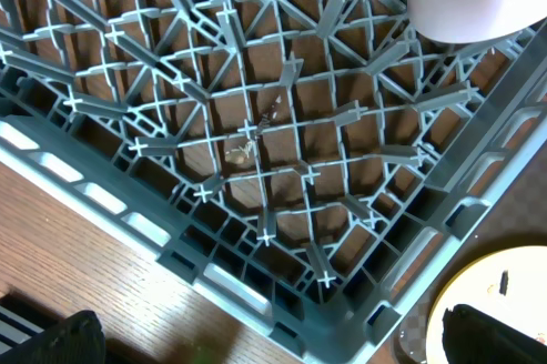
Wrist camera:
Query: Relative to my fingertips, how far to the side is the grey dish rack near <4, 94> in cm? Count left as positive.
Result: 22.9
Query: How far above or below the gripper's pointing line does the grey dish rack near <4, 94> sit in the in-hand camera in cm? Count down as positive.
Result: -1.8
